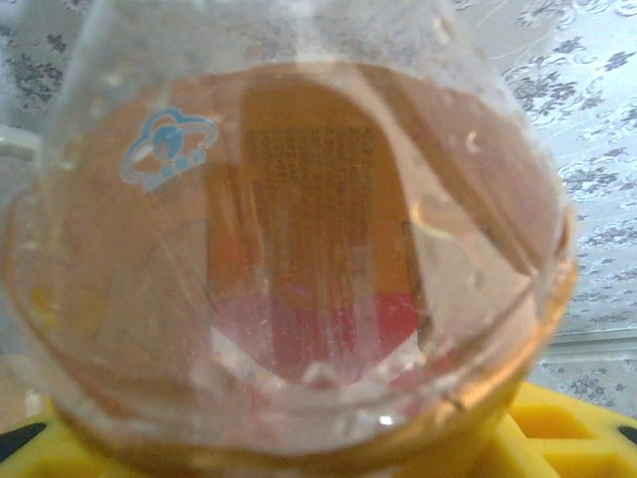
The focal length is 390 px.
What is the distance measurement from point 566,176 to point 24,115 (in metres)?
0.45

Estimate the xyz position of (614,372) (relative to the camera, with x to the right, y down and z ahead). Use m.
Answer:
(0.498, 0.228, 0.660)

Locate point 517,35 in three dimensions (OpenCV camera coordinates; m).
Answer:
(0.110, -0.116, 0.220)

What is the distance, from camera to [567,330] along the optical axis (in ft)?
2.25

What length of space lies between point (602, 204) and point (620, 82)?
14.7 centimetres

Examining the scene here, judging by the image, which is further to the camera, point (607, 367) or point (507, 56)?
point (607, 367)

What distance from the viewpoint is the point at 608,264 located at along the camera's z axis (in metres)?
0.45

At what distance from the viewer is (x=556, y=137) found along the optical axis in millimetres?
286

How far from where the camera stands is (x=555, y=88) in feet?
0.81

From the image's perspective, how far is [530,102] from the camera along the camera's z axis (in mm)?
260

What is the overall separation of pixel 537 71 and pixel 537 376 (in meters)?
0.68

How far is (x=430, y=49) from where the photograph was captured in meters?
0.23

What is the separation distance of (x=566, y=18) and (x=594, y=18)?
0.01 meters

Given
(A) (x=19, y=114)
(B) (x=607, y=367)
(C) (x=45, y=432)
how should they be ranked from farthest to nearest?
1. (B) (x=607, y=367)
2. (A) (x=19, y=114)
3. (C) (x=45, y=432)

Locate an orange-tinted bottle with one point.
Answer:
(299, 269)

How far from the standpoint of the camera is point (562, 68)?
9.25 inches

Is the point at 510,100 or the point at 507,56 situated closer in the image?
the point at 507,56

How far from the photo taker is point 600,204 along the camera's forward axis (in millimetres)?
352
